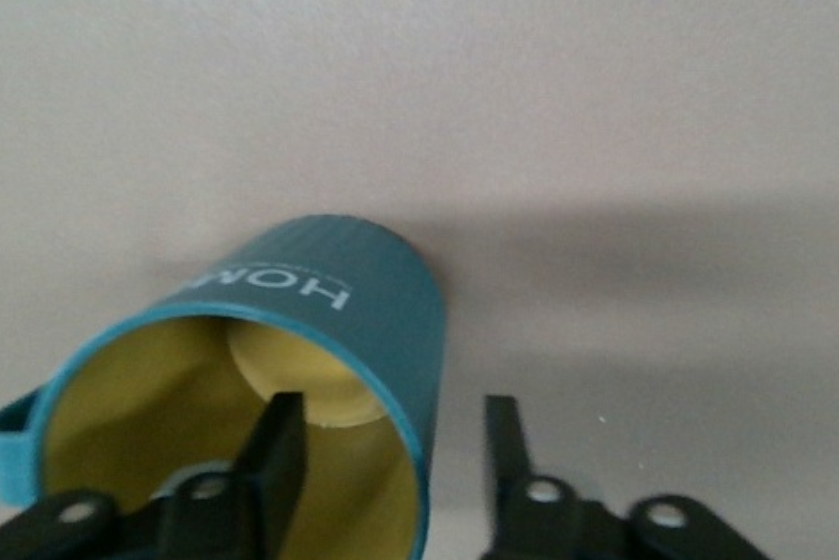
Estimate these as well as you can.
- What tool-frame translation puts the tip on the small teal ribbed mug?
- 1.5 centimetres to the left / 3.4 centimetres up / 0.9 centimetres back
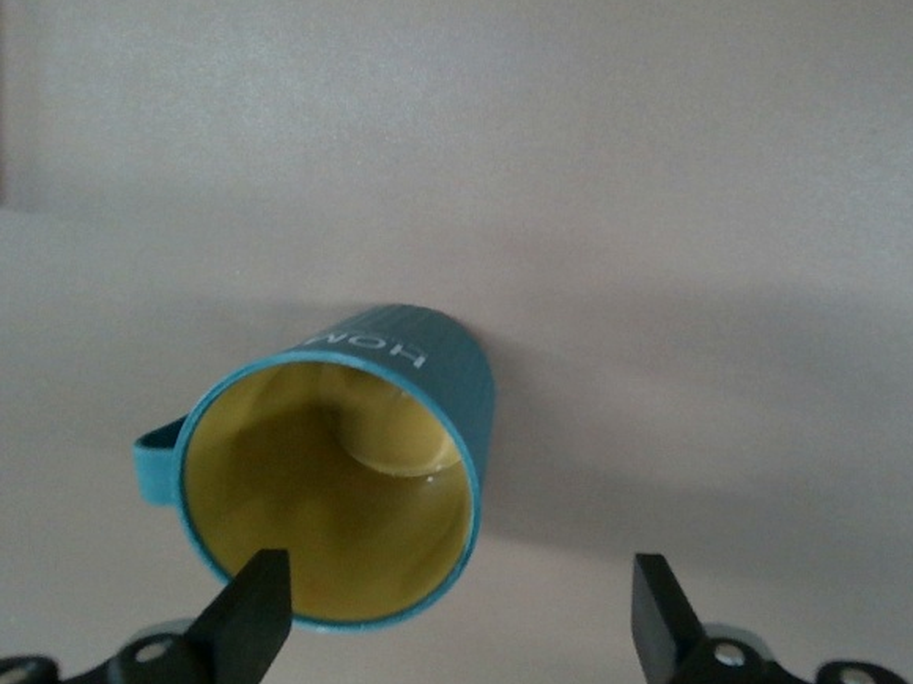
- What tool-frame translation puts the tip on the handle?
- 9.3 centimetres to the left / 2.8 centimetres up / 1.8 centimetres forward
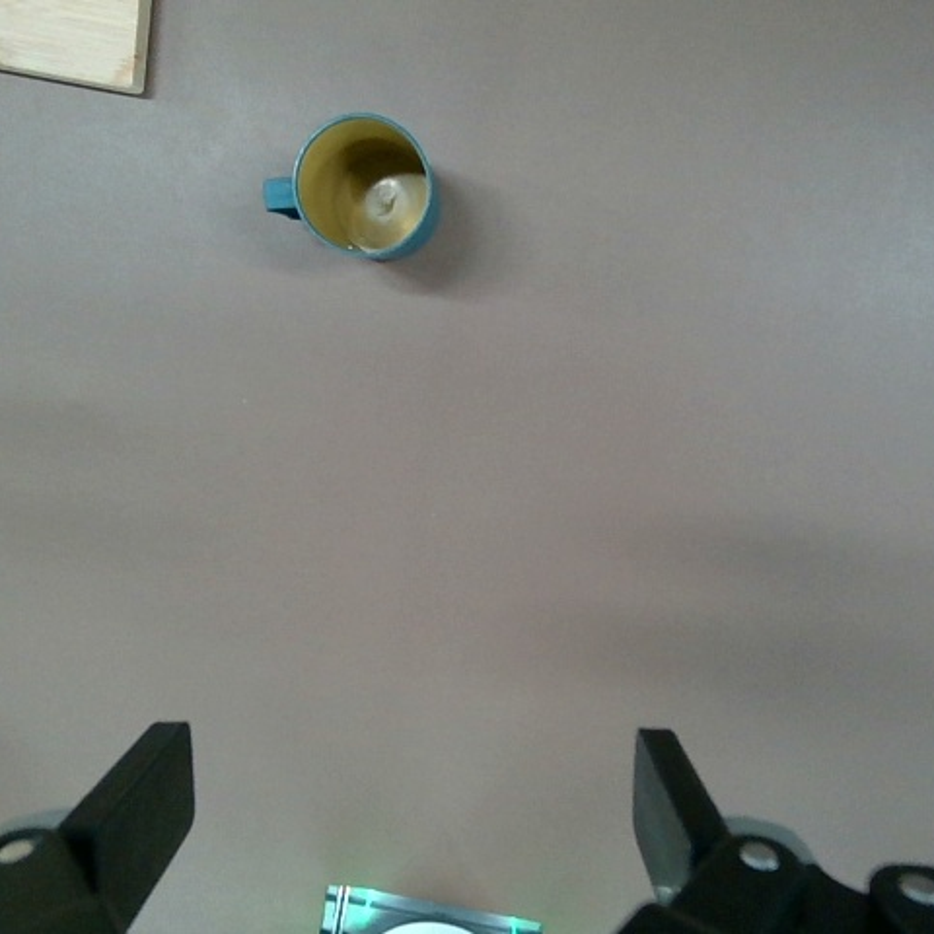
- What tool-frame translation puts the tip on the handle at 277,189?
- 10.6 centimetres to the left / 19.7 centimetres up / 32.7 centimetres forward
